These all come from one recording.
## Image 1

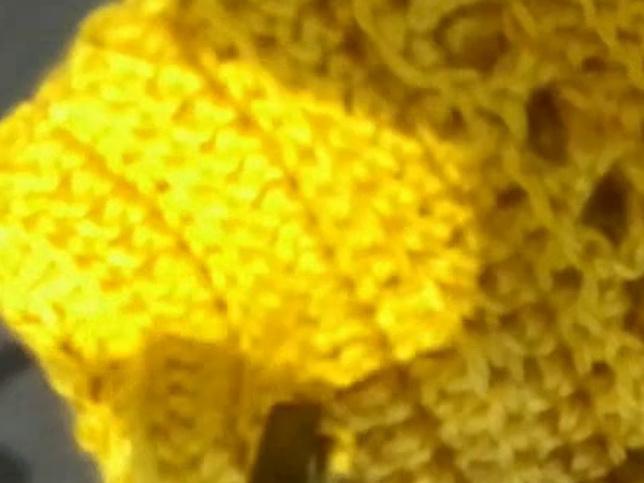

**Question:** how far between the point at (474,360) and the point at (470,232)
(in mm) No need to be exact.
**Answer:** 19

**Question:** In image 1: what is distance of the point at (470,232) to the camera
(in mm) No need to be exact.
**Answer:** 162

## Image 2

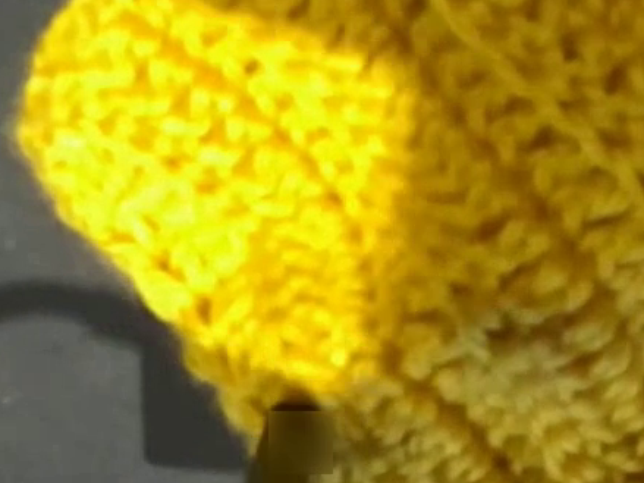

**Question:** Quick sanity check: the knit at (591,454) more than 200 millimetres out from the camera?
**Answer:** no

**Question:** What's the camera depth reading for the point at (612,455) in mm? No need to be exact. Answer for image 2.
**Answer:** 140

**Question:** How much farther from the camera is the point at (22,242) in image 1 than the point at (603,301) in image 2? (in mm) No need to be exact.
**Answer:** 44

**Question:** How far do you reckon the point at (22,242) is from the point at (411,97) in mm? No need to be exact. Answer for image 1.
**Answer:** 67

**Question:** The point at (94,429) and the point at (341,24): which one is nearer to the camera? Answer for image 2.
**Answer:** point at (341,24)

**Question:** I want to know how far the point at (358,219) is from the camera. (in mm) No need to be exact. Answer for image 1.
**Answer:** 167

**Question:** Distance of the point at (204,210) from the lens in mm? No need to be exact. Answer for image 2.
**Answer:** 158

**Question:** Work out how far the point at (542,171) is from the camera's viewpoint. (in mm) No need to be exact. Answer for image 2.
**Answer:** 138

